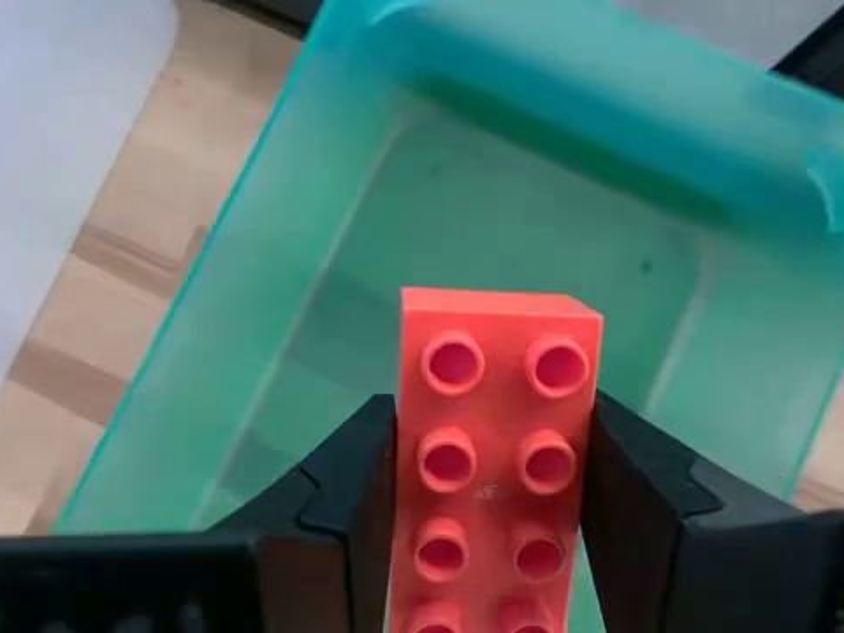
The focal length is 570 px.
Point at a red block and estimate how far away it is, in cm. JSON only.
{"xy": [502, 349], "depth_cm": 8.7}
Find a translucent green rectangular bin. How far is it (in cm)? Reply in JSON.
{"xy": [516, 146], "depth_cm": 18.1}
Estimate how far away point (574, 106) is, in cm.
15.7
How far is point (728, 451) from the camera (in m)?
0.166
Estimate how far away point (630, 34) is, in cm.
12.2
